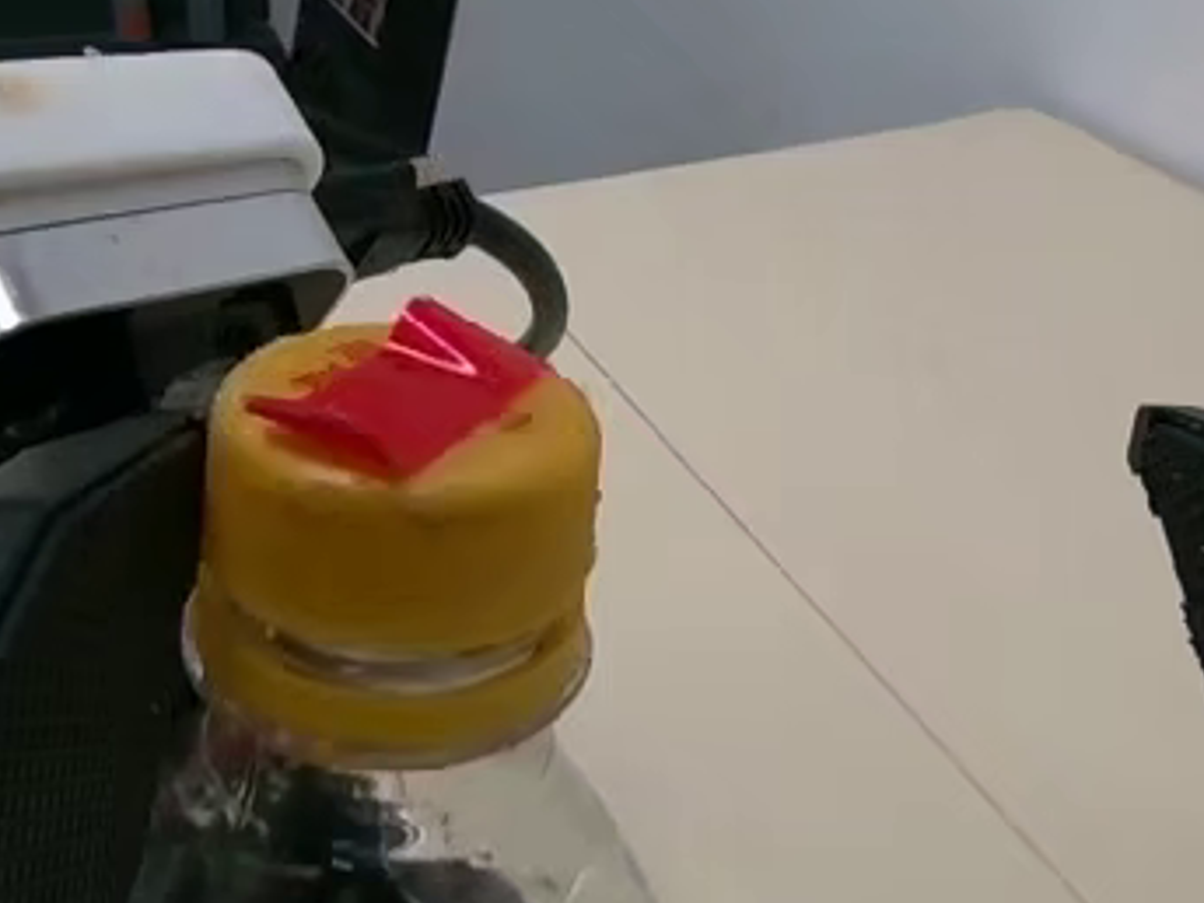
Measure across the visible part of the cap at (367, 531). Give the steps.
Real size ≈ 2.6 cm
Edges: (209, 522), (593, 544)
Size in pixels = √((593 − 209)² + (544 − 522)²) = 385 px
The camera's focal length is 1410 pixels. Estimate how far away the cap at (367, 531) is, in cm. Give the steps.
Distance from the camera = focal length × real size ÷ size in pixels = 1410 × 2.6 ÷ 385 = 9.5 cm
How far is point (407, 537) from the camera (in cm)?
8.8
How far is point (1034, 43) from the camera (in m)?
0.853
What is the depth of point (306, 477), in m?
0.089
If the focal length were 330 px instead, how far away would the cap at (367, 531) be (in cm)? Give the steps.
Distance from the camera = focal length × real size ÷ size in pixels = 330 × 2.6 ÷ 385 = 2.2 cm
